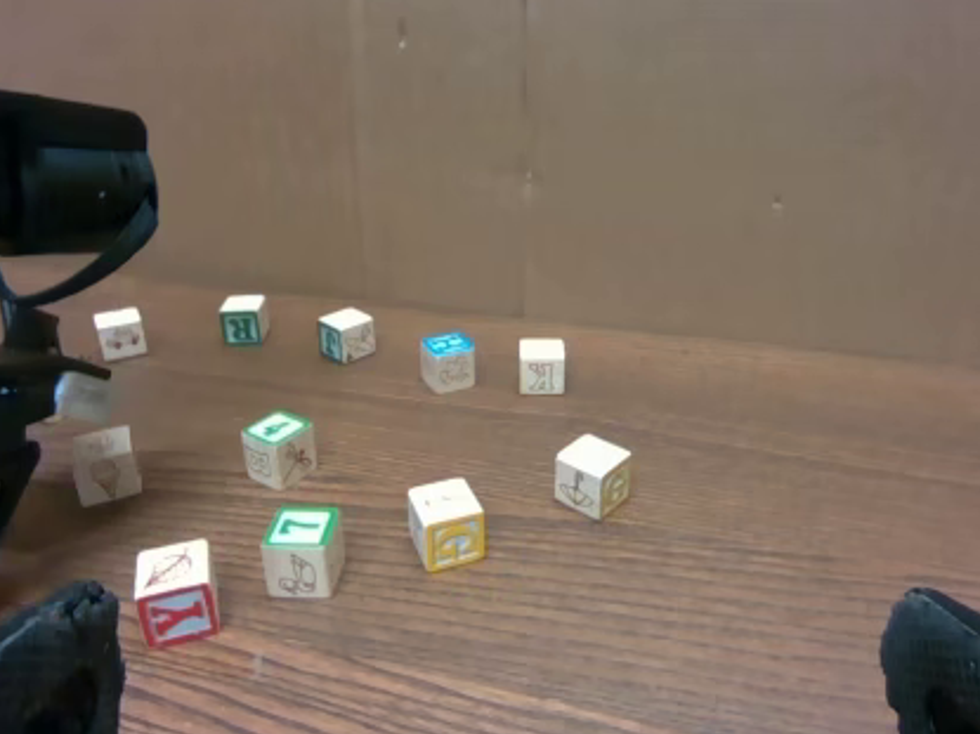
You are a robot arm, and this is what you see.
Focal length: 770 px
Which side of the photo, top or bottom, should a crop start from so that the white cube @ (591, 487) disappears before the red-edged block @ (178, 617)?
Answer:
top
Rejecting the object shown lower in the frame, which of the red-edged block @ (178, 617) or the white cube @ (591, 487) would be chosen?
Answer:
the white cube
Listing them left to right as the camera sees them, which should I name first, the white cube @ (591, 487) or the pale cube @ (303, 539)?
Answer:
the pale cube
If you reflected this image in a mirror held along its bottom edge, would the reflection show the white cube @ (591, 487) to the right or left of the red-edged block @ (178, 617)?
Answer:
right
